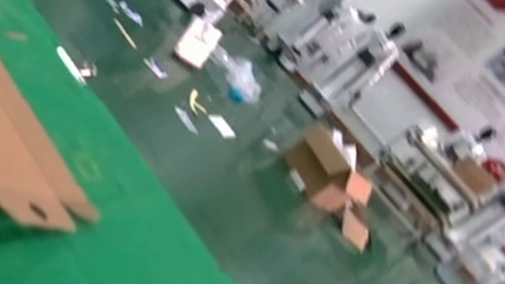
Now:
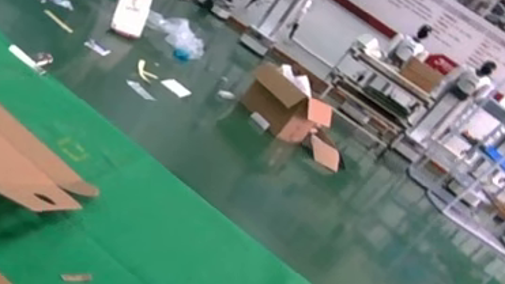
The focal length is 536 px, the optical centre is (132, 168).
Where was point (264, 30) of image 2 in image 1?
[326, 92]
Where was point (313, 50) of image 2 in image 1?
[369, 124]
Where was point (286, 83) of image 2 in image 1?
[333, 150]
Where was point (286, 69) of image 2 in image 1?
[336, 136]
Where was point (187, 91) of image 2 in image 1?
[232, 133]
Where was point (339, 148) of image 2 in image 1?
[371, 228]
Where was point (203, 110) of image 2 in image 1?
[243, 155]
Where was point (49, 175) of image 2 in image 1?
[54, 188]
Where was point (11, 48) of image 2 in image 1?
[58, 49]
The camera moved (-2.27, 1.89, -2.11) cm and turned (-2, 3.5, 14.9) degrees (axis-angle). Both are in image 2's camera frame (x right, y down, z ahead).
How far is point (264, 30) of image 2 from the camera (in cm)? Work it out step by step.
In image 1: (326, 92)
Lens distortion: small
Without the rotation = (326, 92) rotated by (2, -3.5, -14.9) degrees = (263, 32)
Disparity in y = 32 - 30 = 2 px, too small to triangulate
Depth ≈ 660.1 cm
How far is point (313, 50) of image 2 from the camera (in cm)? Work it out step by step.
In image 1: (369, 124)
Lens distortion: small
Without the rotation = (369, 124) rotated by (2, -3.5, -14.9) degrees = (311, 52)
Disparity in x = 311 - 313 = -2 px, too small to triangulate
Depth ≈ 648.6 cm
